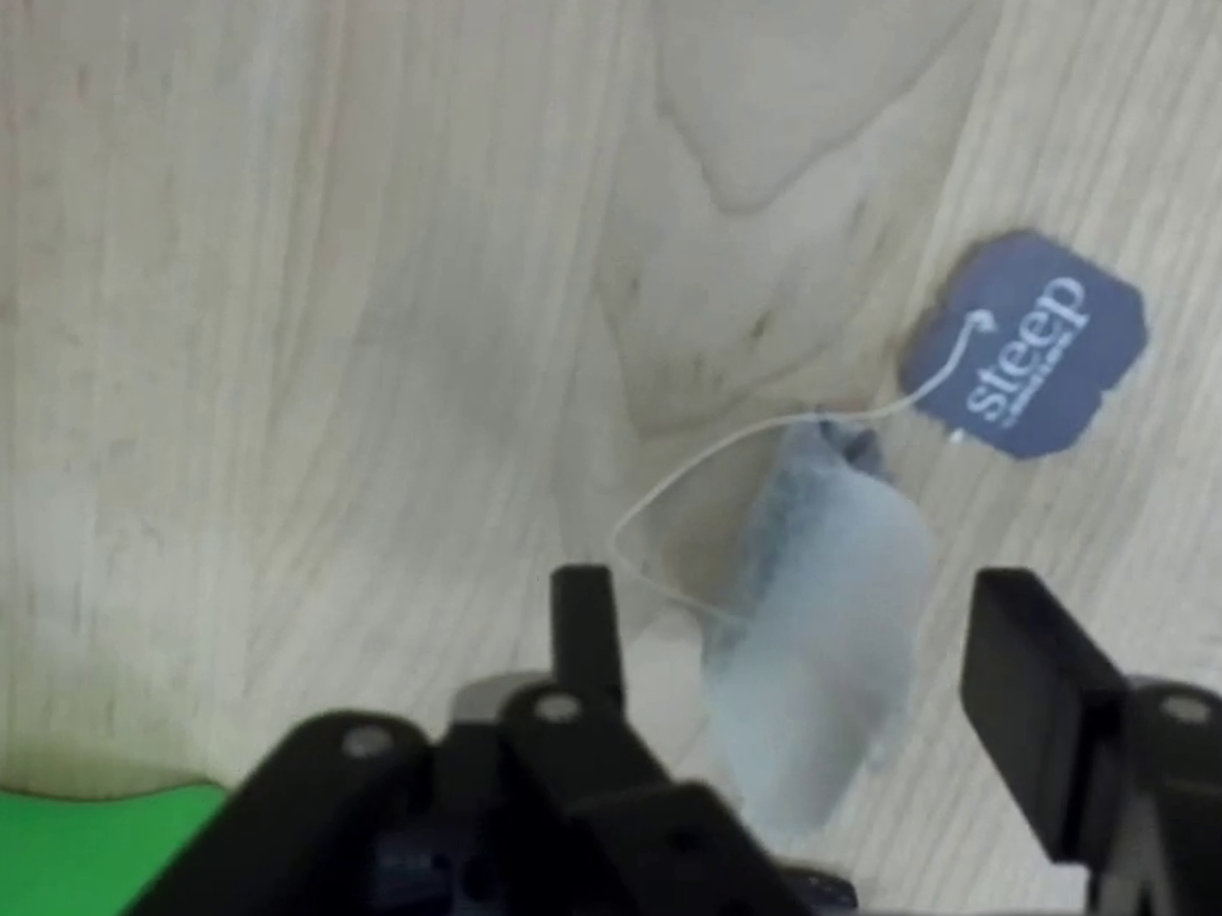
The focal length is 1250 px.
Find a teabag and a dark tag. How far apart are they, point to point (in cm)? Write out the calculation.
Teabag: at (823, 651), depth: about 15.6 cm
Dark tag: at (1023, 345), depth: about 17.1 cm
Difference in the image plane: about 5.0 cm
Depth difference = 17.1 - 15.6 = 1.5 cm
Straight-line distance = sqrt(difference in the image plane^2 + depth difference^2) = sqrt(5.0^2 + 1.5^2) = 5.2 cm
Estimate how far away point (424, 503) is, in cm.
18.8
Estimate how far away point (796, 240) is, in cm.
16.8
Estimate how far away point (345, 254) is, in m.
0.172
